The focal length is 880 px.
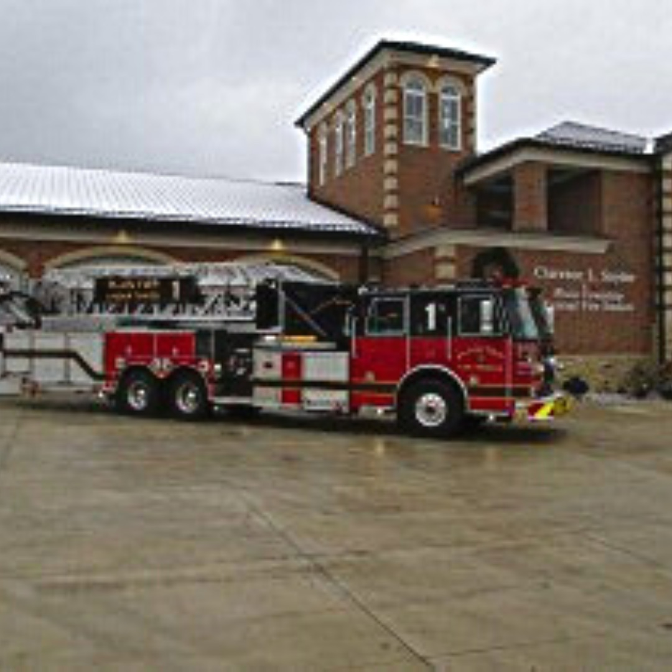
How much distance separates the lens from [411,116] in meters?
27.3

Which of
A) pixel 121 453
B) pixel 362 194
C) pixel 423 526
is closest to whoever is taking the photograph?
pixel 423 526

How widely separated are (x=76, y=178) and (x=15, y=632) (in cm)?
2614

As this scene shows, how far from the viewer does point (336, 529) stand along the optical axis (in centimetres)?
748

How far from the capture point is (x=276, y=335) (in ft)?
51.8

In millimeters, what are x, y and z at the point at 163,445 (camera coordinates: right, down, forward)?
(-2480, 1574, 12727)

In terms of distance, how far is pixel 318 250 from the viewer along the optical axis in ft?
85.4

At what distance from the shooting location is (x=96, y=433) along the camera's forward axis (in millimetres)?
13938

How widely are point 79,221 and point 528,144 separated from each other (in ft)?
40.6

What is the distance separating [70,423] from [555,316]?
43.5ft

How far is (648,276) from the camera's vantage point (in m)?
24.8

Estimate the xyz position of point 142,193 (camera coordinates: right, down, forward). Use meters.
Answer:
(-6.09, -4.47, 27.73)

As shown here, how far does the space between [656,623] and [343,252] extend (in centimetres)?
2157

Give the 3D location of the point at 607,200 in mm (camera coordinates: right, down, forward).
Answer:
(7647, -3810, 24859)

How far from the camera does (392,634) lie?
488 cm

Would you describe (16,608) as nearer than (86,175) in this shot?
Yes

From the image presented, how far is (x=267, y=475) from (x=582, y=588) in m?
5.00

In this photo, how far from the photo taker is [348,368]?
15.0m

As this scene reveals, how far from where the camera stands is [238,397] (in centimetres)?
1602

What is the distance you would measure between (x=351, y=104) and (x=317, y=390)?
16.8 metres

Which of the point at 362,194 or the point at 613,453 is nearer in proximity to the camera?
the point at 613,453

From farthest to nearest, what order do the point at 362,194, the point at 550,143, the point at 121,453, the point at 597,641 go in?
the point at 362,194, the point at 550,143, the point at 121,453, the point at 597,641

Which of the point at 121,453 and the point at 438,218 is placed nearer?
the point at 121,453
